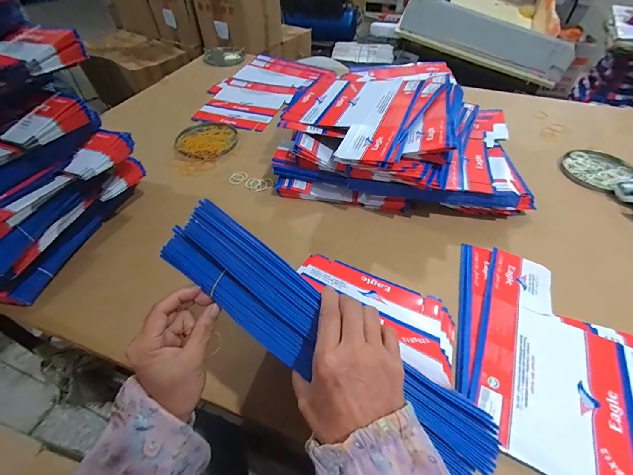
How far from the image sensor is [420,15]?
1851mm

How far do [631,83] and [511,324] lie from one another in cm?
222.3

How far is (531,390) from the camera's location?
1.432ft

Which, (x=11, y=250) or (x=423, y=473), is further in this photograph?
(x=11, y=250)

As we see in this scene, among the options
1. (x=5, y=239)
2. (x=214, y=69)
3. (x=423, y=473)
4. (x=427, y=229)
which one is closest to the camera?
(x=423, y=473)

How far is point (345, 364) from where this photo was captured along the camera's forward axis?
9.57 inches

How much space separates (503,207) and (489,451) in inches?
20.29

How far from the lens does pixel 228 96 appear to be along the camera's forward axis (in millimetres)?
1031

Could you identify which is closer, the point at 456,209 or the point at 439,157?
the point at 439,157

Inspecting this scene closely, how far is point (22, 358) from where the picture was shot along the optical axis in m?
1.080

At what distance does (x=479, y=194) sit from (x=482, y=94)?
611 millimetres

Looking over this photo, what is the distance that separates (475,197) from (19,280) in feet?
2.651

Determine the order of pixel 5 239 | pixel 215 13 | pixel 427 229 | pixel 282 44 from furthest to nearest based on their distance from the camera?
pixel 282 44 → pixel 215 13 → pixel 427 229 → pixel 5 239

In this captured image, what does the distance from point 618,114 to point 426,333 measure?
1.021m

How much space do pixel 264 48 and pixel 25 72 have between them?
5.449ft

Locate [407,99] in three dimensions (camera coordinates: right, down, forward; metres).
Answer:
(0.208, -0.313, 0.706)

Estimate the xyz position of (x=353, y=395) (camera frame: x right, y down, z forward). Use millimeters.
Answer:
(28, 121, 238)

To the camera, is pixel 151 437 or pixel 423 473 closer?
pixel 423 473

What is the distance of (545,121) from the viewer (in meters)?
0.940

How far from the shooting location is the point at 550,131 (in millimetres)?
906

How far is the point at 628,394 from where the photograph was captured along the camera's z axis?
434mm

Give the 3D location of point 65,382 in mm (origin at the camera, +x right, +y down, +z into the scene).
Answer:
(-684, 395, 851)

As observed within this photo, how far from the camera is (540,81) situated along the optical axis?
1923 millimetres
